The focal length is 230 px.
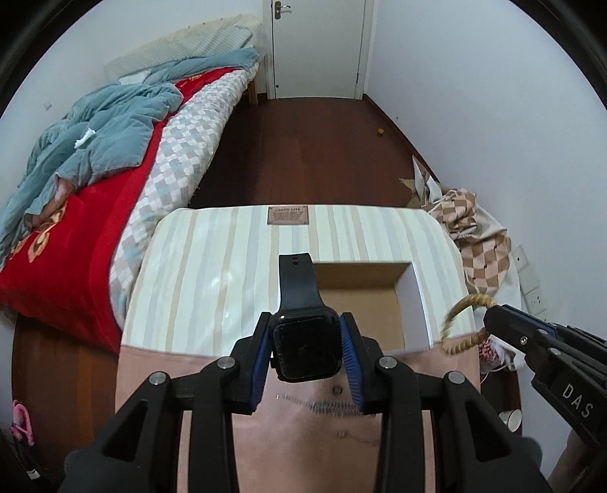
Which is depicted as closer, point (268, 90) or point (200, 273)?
point (200, 273)

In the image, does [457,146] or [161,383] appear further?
[457,146]

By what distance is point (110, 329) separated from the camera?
323 millimetres

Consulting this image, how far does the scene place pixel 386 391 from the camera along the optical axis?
69 mm

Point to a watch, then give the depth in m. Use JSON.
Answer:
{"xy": [304, 346], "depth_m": 0.103}

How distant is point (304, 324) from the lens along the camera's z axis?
0.332 feet

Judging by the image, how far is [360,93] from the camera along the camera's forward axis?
73.56 inches

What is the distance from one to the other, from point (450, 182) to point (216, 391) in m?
1.297

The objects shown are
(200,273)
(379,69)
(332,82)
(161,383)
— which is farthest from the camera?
(332,82)

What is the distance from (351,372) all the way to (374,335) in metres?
0.238

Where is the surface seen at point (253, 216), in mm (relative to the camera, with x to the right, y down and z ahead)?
(-96, -77, 421)

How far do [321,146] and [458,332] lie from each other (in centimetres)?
135.0

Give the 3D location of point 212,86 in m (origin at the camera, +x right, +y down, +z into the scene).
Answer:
(-0.472, -0.873, 0.875)

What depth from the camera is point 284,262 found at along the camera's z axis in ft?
0.429

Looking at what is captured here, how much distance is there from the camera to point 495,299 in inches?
24.06

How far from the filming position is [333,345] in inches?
4.13

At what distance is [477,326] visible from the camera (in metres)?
0.598

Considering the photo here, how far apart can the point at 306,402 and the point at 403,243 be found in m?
0.308
